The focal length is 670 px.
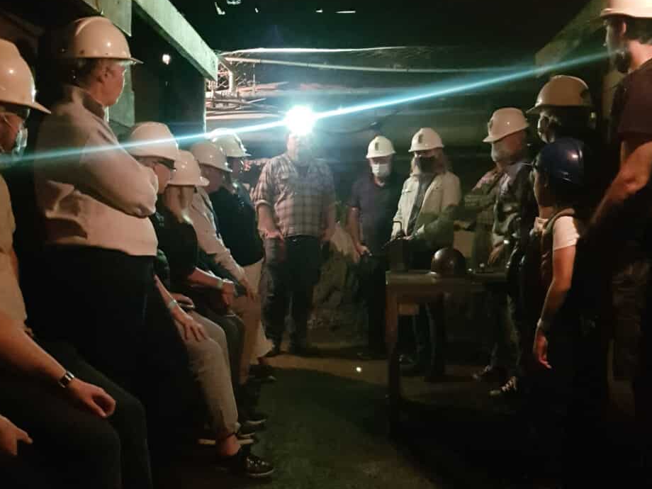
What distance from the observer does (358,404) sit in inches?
205

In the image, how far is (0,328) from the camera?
2.22 metres

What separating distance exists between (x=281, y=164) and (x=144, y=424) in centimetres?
484

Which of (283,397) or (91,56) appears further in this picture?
(283,397)

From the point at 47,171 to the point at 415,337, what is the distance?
14.6 ft

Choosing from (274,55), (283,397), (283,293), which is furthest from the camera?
(274,55)

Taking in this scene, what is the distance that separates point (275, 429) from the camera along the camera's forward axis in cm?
463

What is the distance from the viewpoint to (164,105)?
6319mm

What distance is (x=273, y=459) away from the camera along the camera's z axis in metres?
4.05

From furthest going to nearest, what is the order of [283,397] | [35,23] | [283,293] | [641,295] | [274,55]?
[274,55] → [283,293] → [283,397] → [35,23] → [641,295]

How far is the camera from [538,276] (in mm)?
3379

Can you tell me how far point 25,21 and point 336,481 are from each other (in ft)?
9.71

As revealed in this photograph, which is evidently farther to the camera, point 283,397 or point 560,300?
point 283,397

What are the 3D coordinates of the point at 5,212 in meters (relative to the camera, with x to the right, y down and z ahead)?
(-1.22, -0.12, 2.57)

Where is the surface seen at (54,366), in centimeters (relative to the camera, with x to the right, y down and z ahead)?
(-94, 42, 234)

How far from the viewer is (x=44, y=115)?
297cm

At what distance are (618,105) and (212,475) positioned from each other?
281 cm

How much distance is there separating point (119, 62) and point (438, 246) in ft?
12.4

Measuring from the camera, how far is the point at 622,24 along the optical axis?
2973 mm

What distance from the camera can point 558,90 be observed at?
13.1 feet

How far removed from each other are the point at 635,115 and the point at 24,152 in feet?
8.33

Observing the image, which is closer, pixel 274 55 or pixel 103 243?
pixel 103 243

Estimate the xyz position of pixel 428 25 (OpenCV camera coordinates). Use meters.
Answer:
(1.16, -2.47, 7.60)
